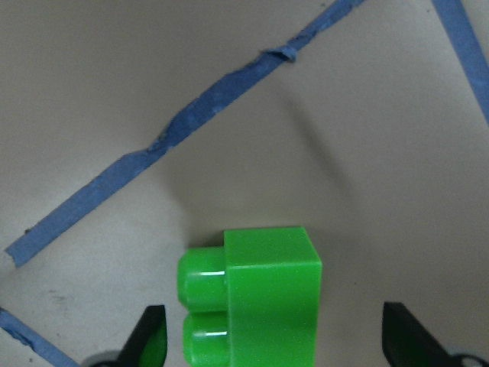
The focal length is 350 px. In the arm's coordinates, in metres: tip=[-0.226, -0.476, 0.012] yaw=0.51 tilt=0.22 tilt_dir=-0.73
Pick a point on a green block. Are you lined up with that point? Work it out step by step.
Green block: at (252, 299)
Going straight down, the gripper lands at: (273, 313)
Offset right in the picture ≈ -0.010 m
Offset up in the picture ≈ 0.018 m
Picture right, in the arm's axes = (cos(yaw), sin(yaw)) = (cos(0.51), sin(0.51)) = (0.873, 0.488)
Picture up, in the arm's axes = (-sin(yaw), cos(yaw)) = (-0.488, 0.873)
Move = offset right × picture right + offset up × picture up = -0.010 × (0.873, 0.488) + 0.018 × (-0.488, 0.873) = (-0.018, 0.011) m
New position = tip + move = (-0.226, -0.476) + (-0.018, 0.011) = (-0.244, -0.465) m
Length of the move = √((-0.018)² + 0.011²) = 0.021 m
Lined up (within 0.02 m)? 0.021 ≥ 0.02, so no
